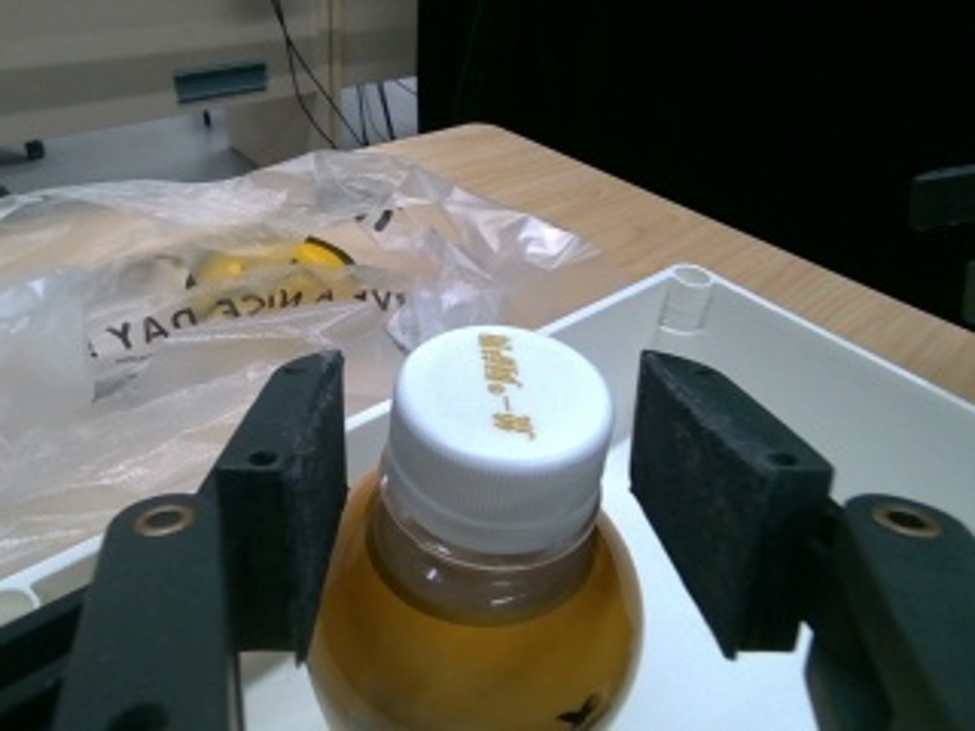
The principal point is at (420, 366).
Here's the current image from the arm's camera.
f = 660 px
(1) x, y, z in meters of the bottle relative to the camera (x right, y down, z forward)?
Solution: 0.007, 0.036, 0.088
